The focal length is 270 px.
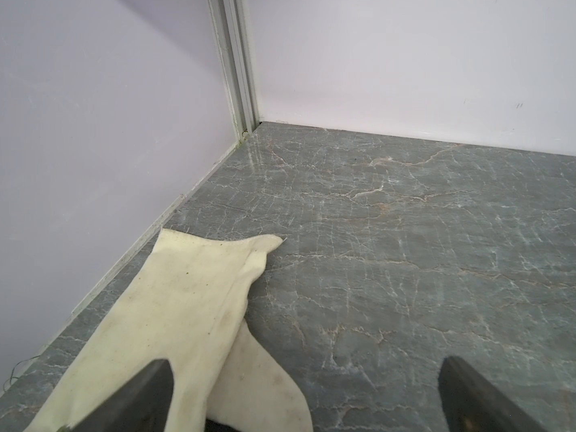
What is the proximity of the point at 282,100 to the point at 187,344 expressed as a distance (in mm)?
382

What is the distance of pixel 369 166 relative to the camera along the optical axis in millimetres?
347

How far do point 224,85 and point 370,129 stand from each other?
0.238m

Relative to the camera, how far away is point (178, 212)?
1.028 ft

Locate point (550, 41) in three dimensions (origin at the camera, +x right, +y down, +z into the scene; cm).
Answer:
(30.1, -18.7, 29.9)

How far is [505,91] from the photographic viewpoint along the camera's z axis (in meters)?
0.341

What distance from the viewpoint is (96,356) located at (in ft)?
0.645

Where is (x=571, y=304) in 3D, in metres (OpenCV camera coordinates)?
(0.214, 0.062, 0.194)

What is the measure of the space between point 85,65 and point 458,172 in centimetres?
40.3

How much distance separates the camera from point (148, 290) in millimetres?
232

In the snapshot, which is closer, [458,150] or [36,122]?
[36,122]

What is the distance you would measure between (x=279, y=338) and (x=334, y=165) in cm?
22.4

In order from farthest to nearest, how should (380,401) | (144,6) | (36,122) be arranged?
(144,6), (36,122), (380,401)

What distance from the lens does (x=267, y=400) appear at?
15.6 centimetres

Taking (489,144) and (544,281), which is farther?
(489,144)

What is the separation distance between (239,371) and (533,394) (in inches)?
7.10

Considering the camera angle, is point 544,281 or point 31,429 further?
point 544,281

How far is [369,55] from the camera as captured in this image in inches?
14.85

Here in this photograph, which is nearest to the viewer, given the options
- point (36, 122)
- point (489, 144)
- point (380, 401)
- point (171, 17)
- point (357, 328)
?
point (380, 401)

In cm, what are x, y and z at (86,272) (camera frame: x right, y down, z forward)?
(-20.4, 5.4, 28.7)

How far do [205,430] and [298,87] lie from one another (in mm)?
423

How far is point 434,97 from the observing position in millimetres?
375

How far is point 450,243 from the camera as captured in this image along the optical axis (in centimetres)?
24.6
